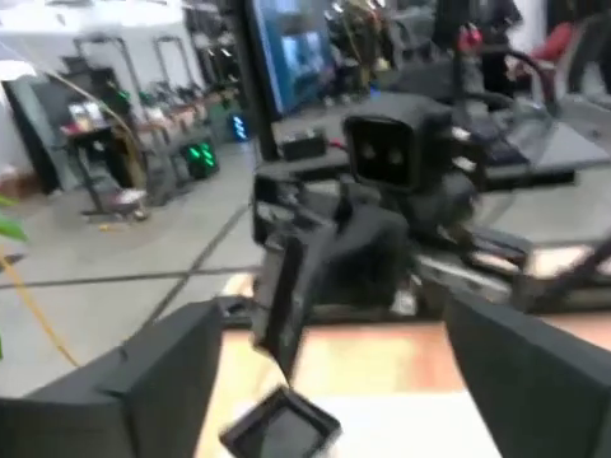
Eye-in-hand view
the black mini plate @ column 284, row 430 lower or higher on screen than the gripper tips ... Lower.
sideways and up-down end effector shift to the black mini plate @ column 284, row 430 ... Left: 1.6 centimetres and down: 16.9 centimetres.
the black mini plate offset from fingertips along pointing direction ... 12.2 centimetres.
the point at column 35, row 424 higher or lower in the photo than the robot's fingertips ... Lower.
